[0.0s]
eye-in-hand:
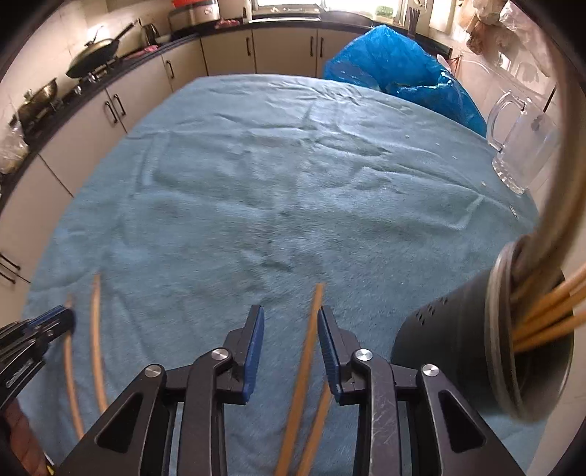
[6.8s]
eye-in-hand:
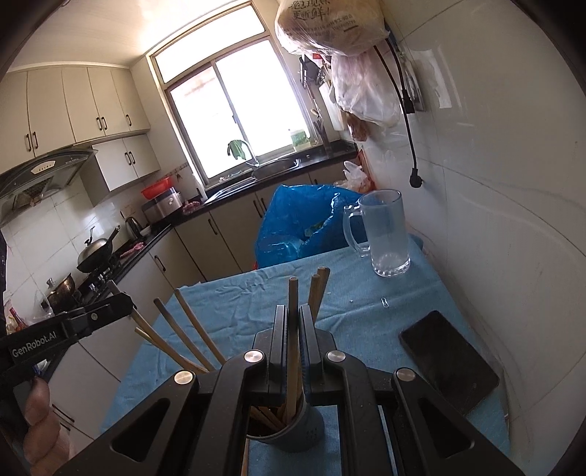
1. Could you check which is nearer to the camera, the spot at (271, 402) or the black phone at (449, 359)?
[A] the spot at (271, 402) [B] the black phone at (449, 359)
[A]
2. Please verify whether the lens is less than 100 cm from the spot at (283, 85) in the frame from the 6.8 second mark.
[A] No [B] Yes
[A]
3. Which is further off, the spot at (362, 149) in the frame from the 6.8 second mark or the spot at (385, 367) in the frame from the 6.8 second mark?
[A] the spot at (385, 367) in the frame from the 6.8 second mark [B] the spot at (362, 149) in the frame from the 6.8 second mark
[B]
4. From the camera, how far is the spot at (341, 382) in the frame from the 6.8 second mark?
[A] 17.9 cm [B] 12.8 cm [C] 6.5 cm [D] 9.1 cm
[C]
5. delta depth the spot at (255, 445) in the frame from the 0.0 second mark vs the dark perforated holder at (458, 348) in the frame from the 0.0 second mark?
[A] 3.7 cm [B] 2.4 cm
[A]
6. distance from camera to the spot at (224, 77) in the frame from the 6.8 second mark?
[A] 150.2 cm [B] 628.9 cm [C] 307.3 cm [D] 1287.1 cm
[A]
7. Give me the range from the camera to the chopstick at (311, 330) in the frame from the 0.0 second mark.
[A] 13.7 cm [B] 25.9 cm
[A]
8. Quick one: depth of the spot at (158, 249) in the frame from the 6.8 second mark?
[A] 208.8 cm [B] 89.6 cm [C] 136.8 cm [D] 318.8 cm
[C]
